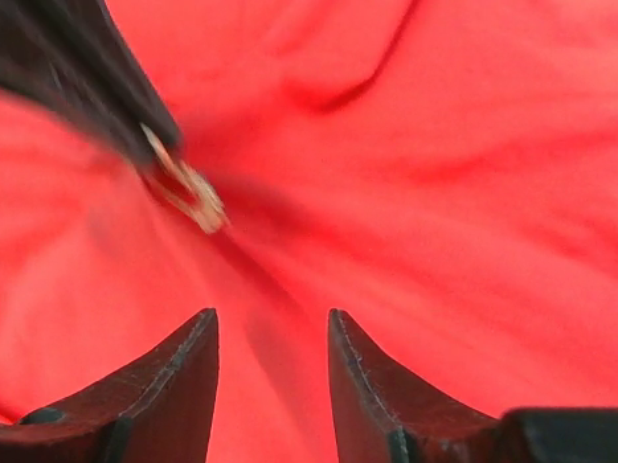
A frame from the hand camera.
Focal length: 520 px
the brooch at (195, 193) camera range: 13.6 centimeters.
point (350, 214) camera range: 22.5 centimeters.
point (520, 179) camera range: 21.7 centimeters.
